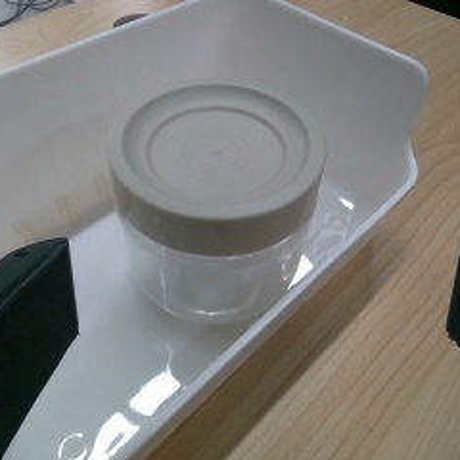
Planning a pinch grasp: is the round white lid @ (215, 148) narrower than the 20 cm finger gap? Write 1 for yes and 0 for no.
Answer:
1
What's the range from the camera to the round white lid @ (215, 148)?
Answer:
15.7 cm.
